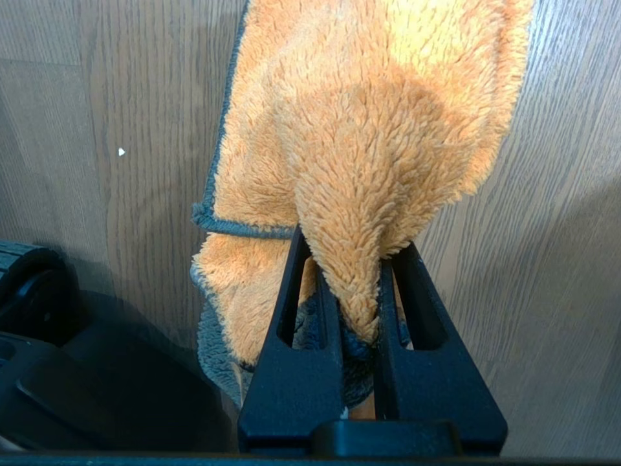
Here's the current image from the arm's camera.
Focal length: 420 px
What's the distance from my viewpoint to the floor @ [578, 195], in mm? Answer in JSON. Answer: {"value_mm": 413}
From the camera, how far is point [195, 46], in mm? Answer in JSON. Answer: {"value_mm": 384}
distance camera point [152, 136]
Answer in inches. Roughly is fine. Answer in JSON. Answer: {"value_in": 17}
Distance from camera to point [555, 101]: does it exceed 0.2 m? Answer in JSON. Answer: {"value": true}
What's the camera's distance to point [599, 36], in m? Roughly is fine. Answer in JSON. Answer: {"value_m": 0.36}
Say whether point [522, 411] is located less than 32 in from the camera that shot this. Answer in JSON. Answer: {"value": true}
